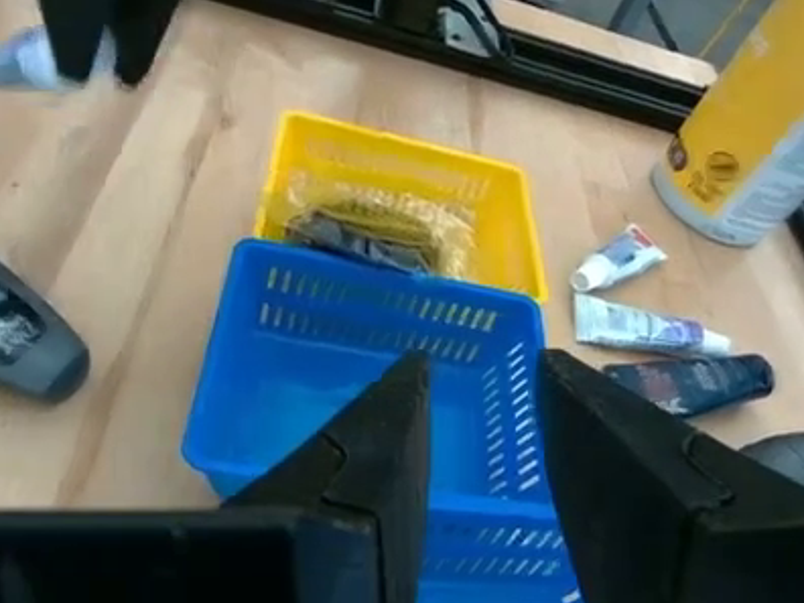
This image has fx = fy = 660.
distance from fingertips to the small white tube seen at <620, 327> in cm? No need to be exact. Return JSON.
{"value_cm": 32}
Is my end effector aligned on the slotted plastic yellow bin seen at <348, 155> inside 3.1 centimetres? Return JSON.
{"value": false}
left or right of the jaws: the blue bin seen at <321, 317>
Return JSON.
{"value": "left"}
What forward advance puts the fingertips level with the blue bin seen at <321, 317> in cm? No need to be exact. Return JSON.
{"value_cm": 21}
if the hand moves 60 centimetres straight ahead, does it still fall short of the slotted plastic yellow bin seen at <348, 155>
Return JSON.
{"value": false}
